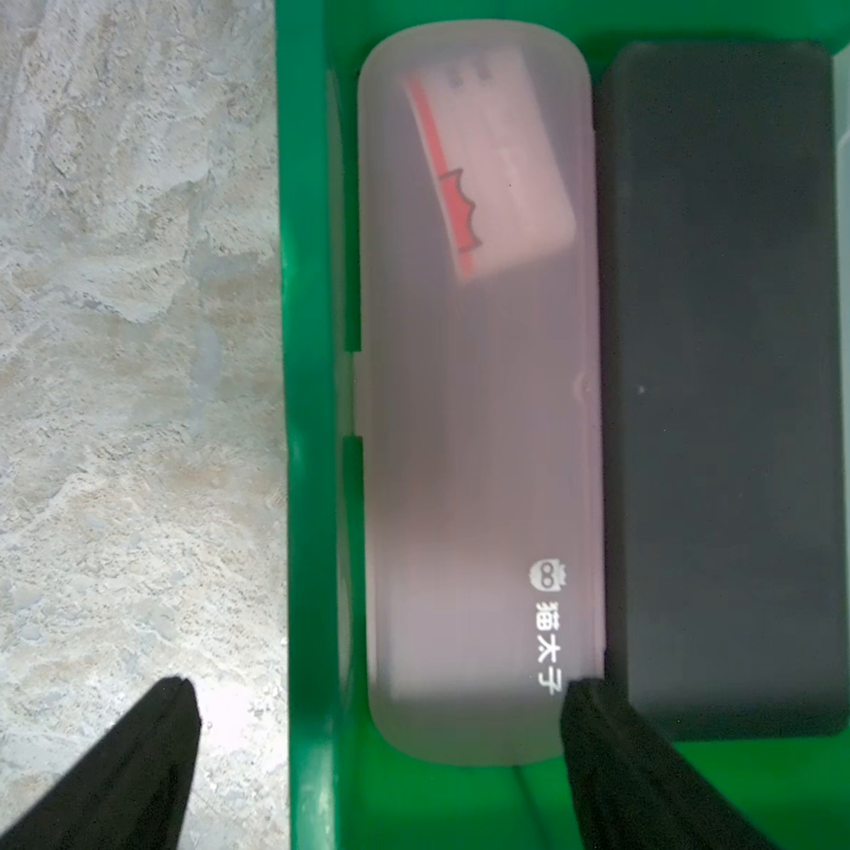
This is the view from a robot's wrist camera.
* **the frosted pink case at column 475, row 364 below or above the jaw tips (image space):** above
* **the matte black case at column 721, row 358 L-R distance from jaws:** right: 10.0 cm
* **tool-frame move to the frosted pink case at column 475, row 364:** right: 2.8 cm, up: 4.0 cm, forward: 7.3 cm
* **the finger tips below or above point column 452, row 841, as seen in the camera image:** above
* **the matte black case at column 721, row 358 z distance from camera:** 14.0 cm
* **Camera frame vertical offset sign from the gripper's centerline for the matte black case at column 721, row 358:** up
